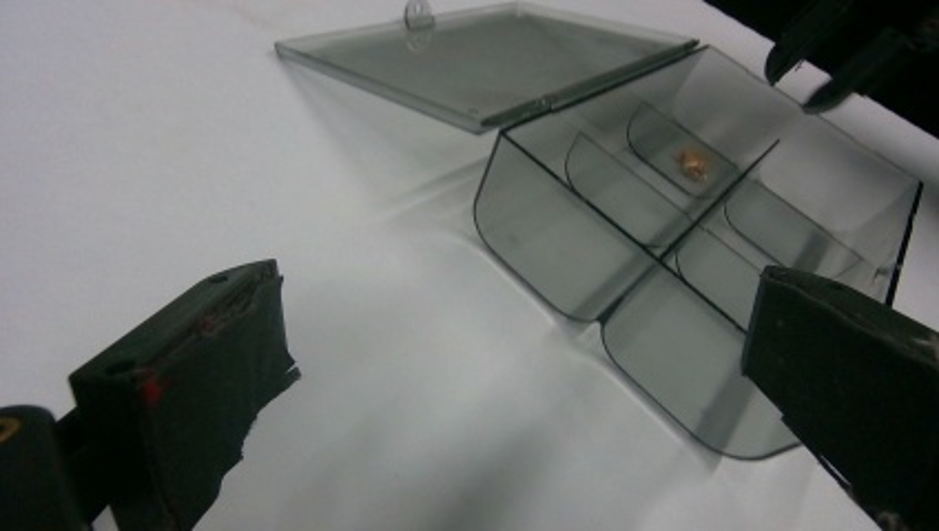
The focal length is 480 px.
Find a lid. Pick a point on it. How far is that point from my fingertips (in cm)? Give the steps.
Where the fingertips would meet: pixel (510, 297), depth ≈ 11.4 cm
Lid: pixel (499, 56), depth ≈ 27.6 cm
Forward = object depth - fingertip depth = 27.6 - 11.4 = 16.2 cm
Right of the fingertips ≈ 0.7 cm
Down from the fingertips ≈ -12.8 cm
Straight-line distance = sqrt(forward^2 + right^2 + down^2) = sqrt(16.2^2 + 0.7^2 + (-12.8)^2) = 20.7 cm
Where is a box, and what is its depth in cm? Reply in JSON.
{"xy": [554, 237], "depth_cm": 15.3}
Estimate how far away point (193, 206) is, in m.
0.155
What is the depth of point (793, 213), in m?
0.258
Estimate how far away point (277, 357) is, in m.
0.085
